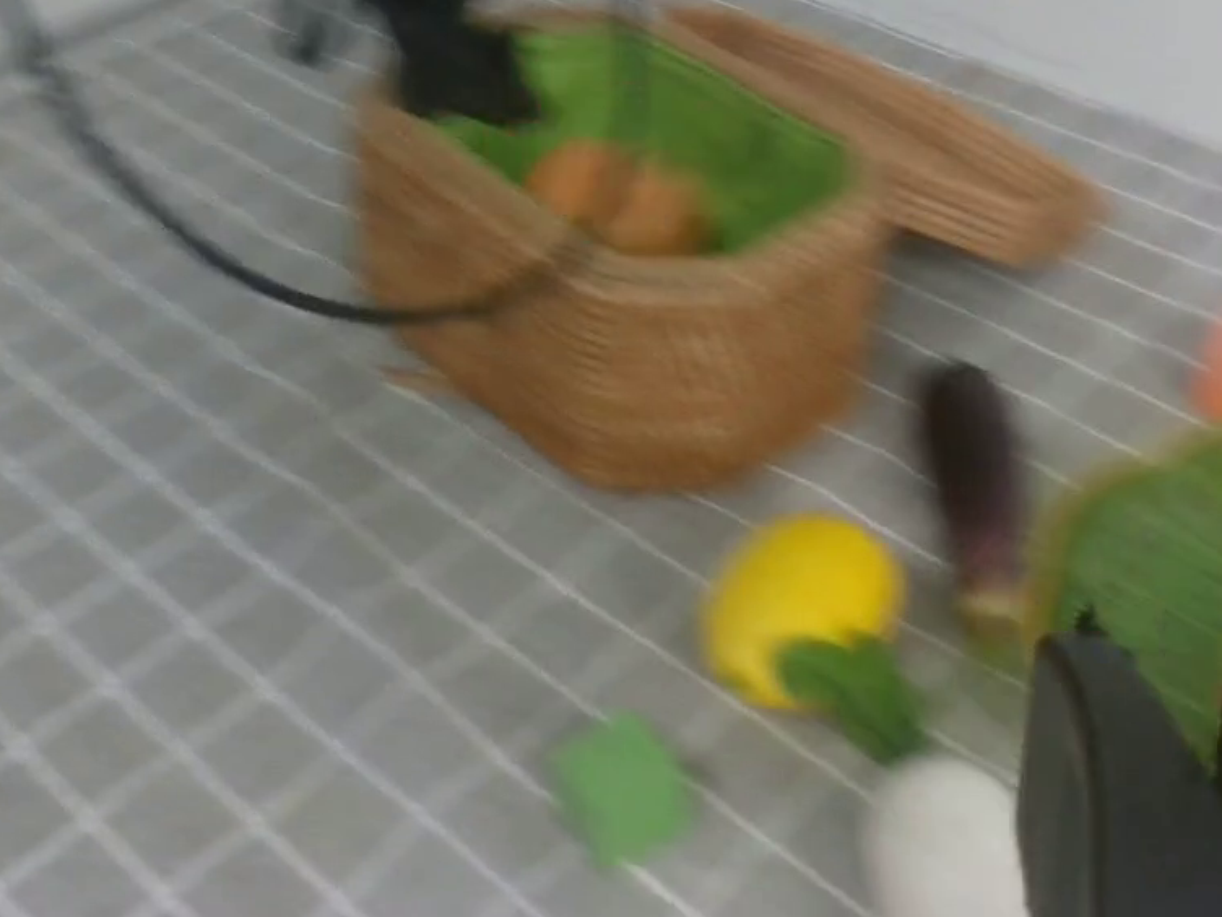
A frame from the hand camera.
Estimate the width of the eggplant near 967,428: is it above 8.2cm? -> No.
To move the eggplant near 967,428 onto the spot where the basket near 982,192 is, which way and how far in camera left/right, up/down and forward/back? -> 1.9cm right, 11.0cm up, 4.9cm forward.
